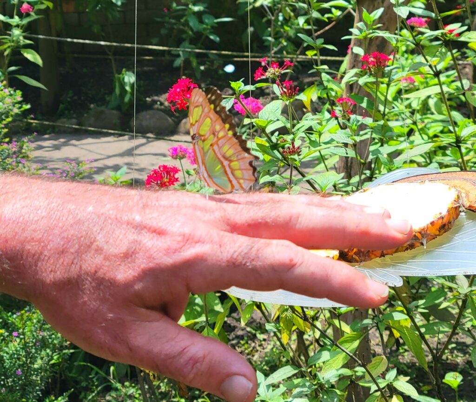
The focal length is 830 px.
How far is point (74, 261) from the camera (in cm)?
50.7
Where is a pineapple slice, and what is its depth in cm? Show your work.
Position in the image: (409, 207)
Edges: (312, 249), (458, 194)
Span in the image = √((458 - 312)² + (249 - 194)²) = 156 px
Physical span ≈ 11.0 cm
Depth = focal length · physical span / span in the image = 830 · 11.0 / 156 = 58.5 cm
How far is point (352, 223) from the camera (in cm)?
51.3
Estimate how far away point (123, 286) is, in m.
0.499
